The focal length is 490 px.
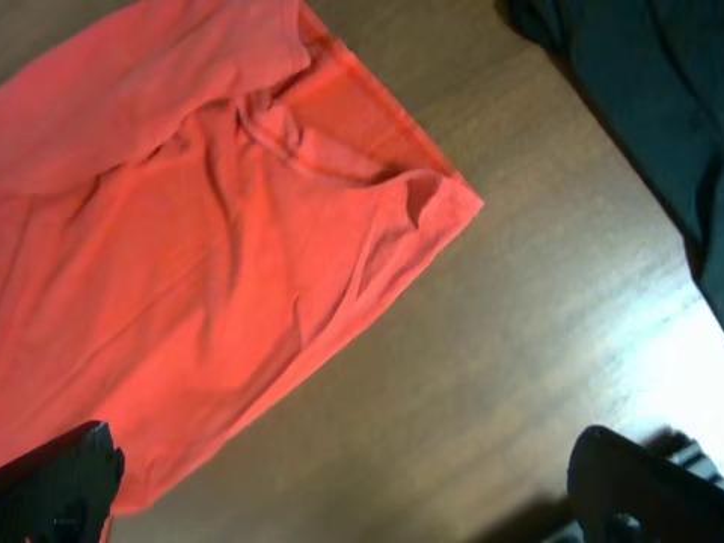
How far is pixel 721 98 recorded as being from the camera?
1.225 feet

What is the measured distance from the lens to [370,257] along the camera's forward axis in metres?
0.41

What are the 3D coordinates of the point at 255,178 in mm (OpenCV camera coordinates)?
(-91, -79, 413)

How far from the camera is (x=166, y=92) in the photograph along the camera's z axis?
0.41m

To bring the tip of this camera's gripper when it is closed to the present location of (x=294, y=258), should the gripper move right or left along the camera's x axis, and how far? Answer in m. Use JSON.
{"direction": "left", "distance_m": 0.053}

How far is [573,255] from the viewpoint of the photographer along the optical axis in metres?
0.40

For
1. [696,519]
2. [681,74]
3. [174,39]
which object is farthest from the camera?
[174,39]

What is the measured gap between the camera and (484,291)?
40.4cm

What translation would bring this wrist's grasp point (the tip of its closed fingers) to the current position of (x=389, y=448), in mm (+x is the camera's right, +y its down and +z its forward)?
(27, 113, 313)

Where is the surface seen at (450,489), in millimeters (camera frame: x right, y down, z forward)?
(72, 180, 406)

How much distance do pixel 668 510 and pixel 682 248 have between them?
1.283 ft

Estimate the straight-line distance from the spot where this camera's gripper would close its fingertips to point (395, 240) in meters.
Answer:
0.32

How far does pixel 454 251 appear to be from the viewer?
0.41 metres

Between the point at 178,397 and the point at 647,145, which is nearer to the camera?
the point at 647,145

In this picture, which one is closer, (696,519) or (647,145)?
(696,519)

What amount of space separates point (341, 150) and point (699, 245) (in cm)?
29.0

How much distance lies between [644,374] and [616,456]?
0.37 meters

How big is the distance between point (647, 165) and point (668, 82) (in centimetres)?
6.3

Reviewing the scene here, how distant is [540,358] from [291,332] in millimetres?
205

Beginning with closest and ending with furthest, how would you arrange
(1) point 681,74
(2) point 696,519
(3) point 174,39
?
1. (2) point 696,519
2. (1) point 681,74
3. (3) point 174,39

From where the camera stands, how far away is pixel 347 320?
0.41 metres

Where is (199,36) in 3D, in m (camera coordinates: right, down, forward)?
(-0.138, -0.199, 0.406)

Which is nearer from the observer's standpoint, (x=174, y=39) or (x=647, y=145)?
(x=647, y=145)

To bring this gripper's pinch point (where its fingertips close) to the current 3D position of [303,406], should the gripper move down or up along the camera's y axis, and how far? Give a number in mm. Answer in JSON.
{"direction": "down", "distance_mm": 79}

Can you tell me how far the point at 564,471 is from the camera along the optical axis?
1.315 ft

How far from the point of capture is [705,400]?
15.52 inches

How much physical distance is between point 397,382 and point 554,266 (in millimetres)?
158
